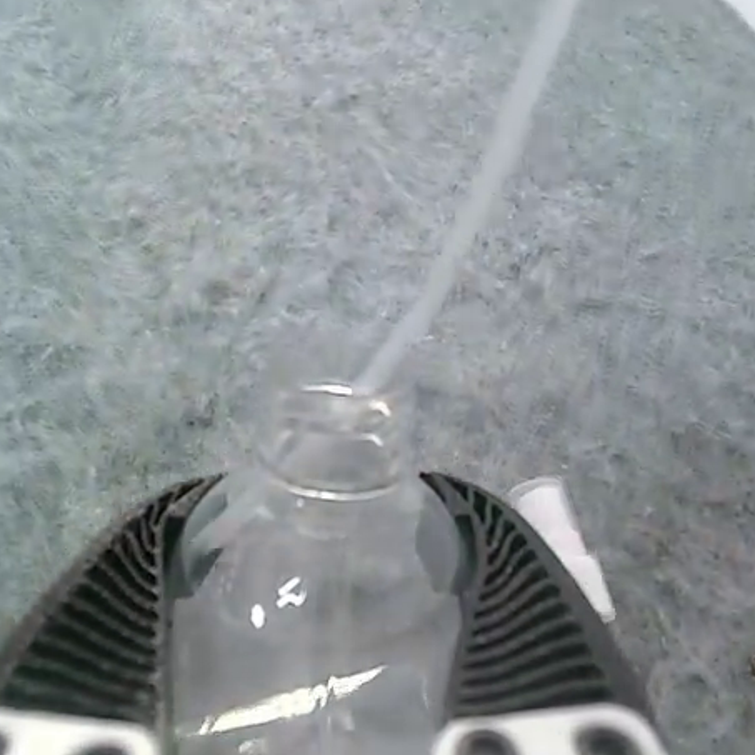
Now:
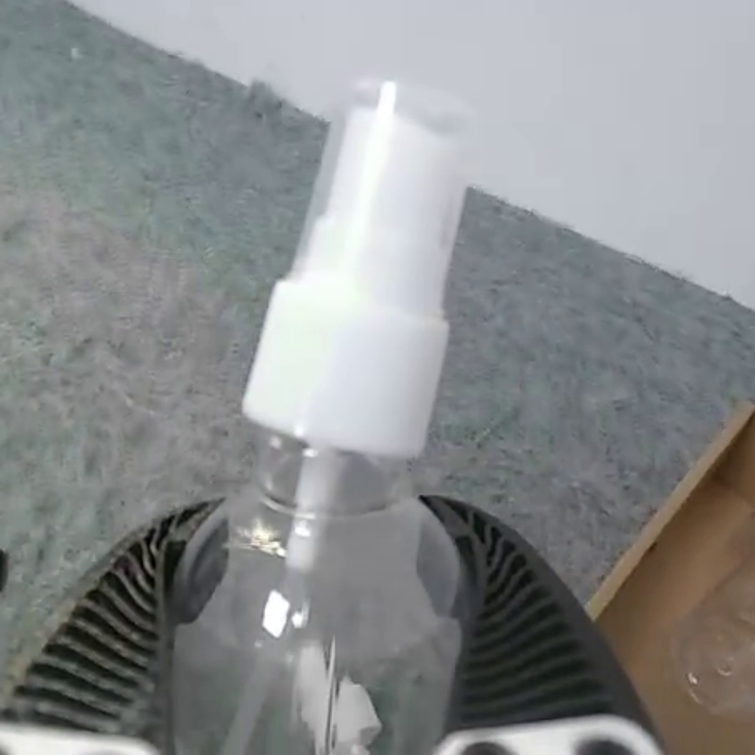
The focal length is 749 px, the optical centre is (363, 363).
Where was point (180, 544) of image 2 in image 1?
on the gripper
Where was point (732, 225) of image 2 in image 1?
out of view
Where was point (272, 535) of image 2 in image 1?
moved
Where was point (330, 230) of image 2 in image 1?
moved
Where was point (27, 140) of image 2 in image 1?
out of view
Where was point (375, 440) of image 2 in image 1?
moved
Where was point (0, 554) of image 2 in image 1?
moved
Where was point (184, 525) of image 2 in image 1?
on the gripper
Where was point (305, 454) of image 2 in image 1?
moved
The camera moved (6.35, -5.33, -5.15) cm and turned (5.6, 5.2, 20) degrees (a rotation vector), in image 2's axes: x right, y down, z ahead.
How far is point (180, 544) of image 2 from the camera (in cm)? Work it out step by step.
Same point in image 1: it moves with the camera, so can't triangulate
Depth: about 10.9 cm
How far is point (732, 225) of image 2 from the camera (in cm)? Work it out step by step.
Same point in image 1: out of view, so can't triangulate
Depth: about 51.9 cm
